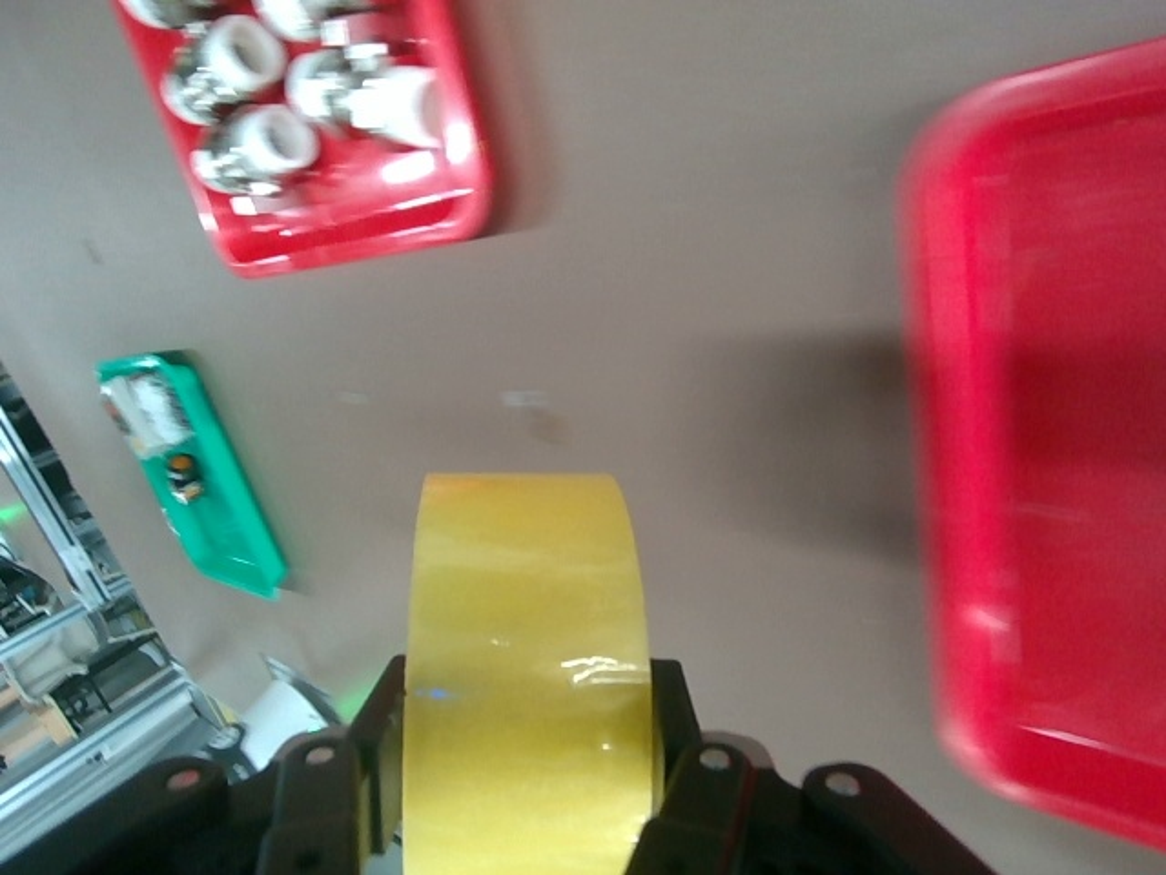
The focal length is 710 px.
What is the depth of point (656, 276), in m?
0.378
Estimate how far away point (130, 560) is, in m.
1.432
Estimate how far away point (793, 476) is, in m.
0.380
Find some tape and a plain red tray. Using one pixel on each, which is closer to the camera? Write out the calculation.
Tape: at (529, 669), depth ≈ 14.0 cm
Plain red tray: at (1039, 177), depth ≈ 25.7 cm
Depths: 14.0 < 25.7
Answer: tape
